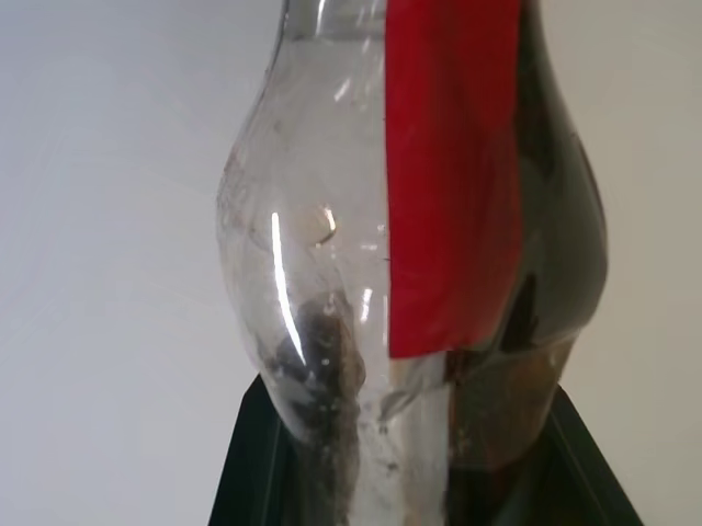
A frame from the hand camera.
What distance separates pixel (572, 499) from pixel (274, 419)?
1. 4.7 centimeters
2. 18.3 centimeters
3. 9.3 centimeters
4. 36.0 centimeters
1.
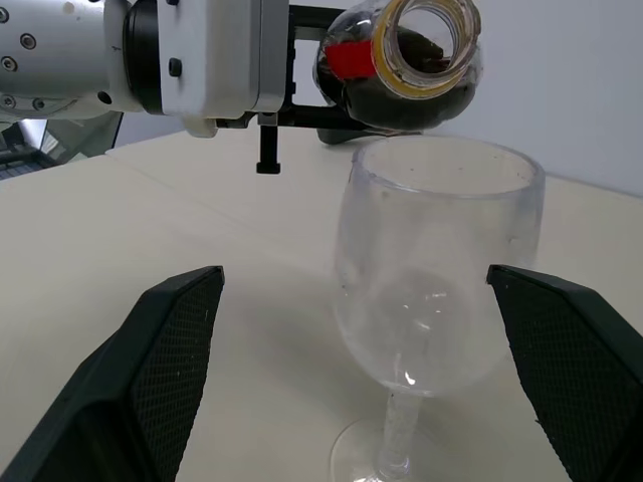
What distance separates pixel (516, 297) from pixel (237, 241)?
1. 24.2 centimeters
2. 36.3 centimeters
2.
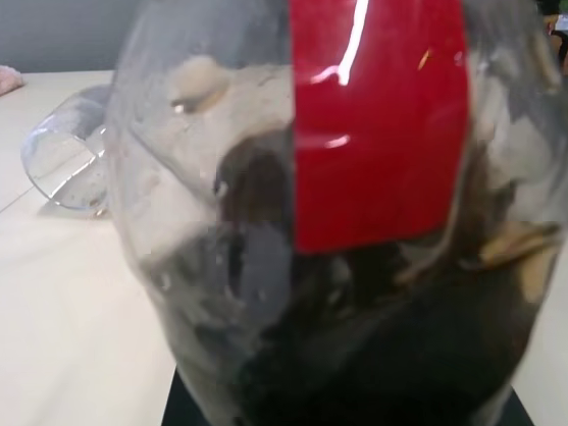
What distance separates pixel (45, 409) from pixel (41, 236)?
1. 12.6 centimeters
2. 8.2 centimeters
1.
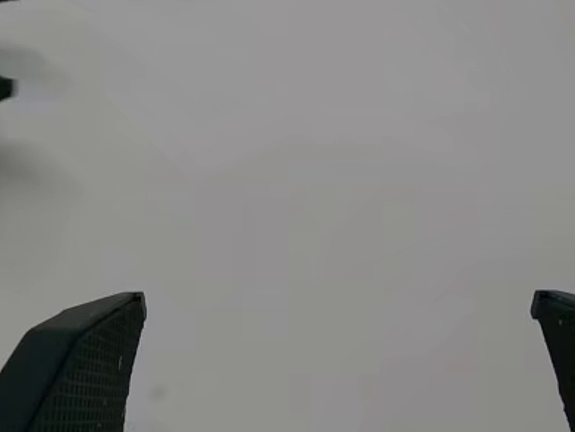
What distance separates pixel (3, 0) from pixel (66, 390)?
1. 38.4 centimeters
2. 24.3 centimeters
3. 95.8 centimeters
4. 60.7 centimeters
2.
